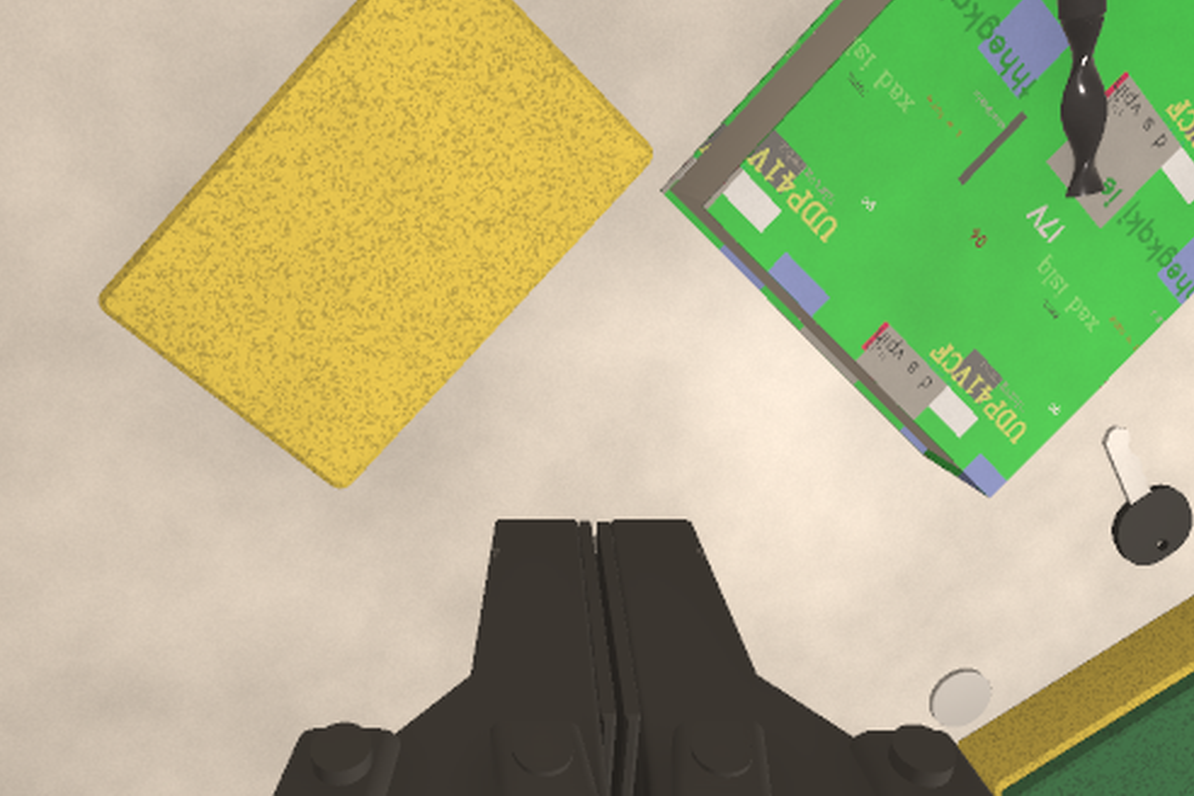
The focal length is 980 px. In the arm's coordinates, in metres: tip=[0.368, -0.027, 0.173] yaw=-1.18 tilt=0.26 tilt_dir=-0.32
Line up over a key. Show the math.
Key: pixel (1144, 508)
Where the gripper would land: (449, 306)
Gap right in the picture: about 0.226 m
Gap up in the picture: about -0.080 m
Picture right, in the arm's axes = (cos(yaw), sin(yaw)) = (cos(-1.18), sin(-1.18)) = (0.381, -0.925)
Picture up, in the arm's axes = (-sin(yaw), cos(yaw)) = (0.925, 0.381)
Move = gap right * picture right + gap up * picture up = 0.226 * (0.381, -0.925) + (-0.080) * (0.925, 0.381) = (0.012, -0.240) m
New position = tip + move = (0.368, -0.027) + (0.012, -0.240) = (0.380, -0.267) m
Length of the move = sqrt(0.012^2 + (-0.240)^2) = 0.240 m
Lined up before the move (within 0.02 m)? 0.240 >= 0.02, so no
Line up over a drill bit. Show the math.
Drill bit: pixel (1081, 35)
Where the gripper would land: (449, 306)
Gap right in the picture: about 0.145 m
Gap up in the picture: about 0.061 m
Picture right, in the arm's axes = (cos(yaw), sin(yaw)) = (cos(-1.18), sin(-1.18)) = (0.381, -0.925)
Picture up, in the arm's axes = (-sin(yaw), cos(yaw)) = (0.925, 0.381)
Move = gap right * picture right + gap up * picture up = 0.145 * (0.381, -0.925) + 0.061 * (0.925, 0.381) = (0.112, -0.111) m
New position = tip + move = (0.368, -0.027) + (0.112, -0.111) = (0.480, -0.138) m
Length of the move = sqrt(0.112^2 + (-0.111)^2) = 0.158 m
Lined up before the move (within 0.02 m)? 0.158 >= 0.02, so no
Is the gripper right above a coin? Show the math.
Coin: pixel (959, 697)
Where the gripper would land: (449, 306)
Gap right in the picture: about 0.171 m
Gap up in the picture: about -0.144 m
Picture right, in the arm's axes = (cos(yaw), sin(yaw)) = (cos(-1.18), sin(-1.18)) = (0.381, -0.925)
Picture up, in the arm's axes = (-sin(yaw), cos(yaw)) = (0.925, 0.381)
Move = gap right * picture right + gap up * picture up = 0.171 * (0.381, -0.925) + (-0.144) * (0.925, 0.381) = (-0.068, -0.213) m
New position = tip + move = (0.368, -0.027) + (-0.068, -0.213) = (0.300, -0.240) m
Length of the move = sqrt((-0.068)^2 + (-0.213)^2) = 0.224 m
Lined up (within 0.02 m)? 0.224 >= 0.02, so no
